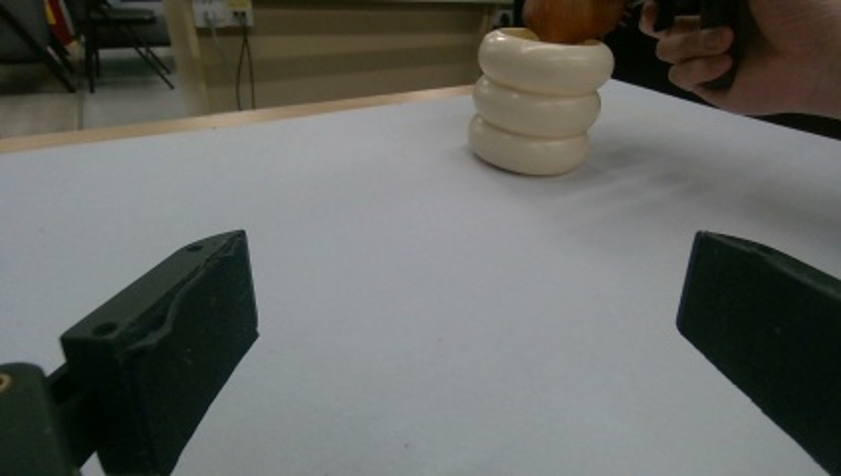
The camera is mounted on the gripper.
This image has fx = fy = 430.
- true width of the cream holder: 9.7 cm
